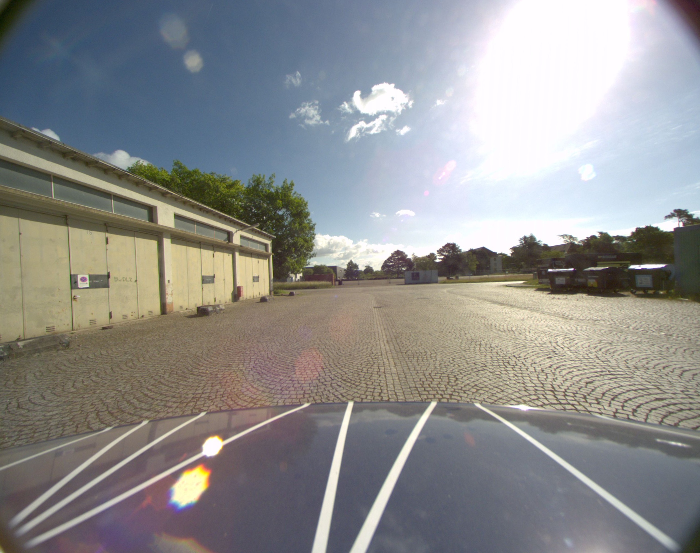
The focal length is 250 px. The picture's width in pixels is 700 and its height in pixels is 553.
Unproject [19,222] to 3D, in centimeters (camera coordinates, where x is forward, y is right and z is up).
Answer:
(660, -891, 154)

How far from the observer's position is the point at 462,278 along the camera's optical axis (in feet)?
161

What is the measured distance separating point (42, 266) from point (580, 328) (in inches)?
608

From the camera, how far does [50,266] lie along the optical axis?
23.7 ft

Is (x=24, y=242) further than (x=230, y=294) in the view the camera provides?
No

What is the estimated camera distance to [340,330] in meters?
7.84

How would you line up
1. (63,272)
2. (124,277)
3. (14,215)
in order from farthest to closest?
1. (124,277)
2. (63,272)
3. (14,215)

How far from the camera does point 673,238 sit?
10.7 metres

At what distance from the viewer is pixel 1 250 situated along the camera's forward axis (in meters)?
6.26

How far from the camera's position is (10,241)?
6.43m

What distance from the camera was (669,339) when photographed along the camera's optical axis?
5.65 m

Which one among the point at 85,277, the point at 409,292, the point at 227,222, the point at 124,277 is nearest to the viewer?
the point at 85,277

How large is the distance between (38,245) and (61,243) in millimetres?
572

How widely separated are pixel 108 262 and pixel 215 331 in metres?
4.98

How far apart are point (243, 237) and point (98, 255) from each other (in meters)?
9.94

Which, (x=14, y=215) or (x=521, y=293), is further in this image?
(x=521, y=293)

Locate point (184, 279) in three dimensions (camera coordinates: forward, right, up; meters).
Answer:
(12.38, -8.38, -0.03)

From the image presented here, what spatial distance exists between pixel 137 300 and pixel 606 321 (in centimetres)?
1665

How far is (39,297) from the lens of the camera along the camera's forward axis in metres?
6.94

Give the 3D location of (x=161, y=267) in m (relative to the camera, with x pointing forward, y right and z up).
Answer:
(10.98, -8.49, 0.52)

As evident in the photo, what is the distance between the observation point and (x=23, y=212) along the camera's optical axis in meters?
6.71

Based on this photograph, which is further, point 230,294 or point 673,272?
point 230,294

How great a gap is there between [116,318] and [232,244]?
28.2 ft
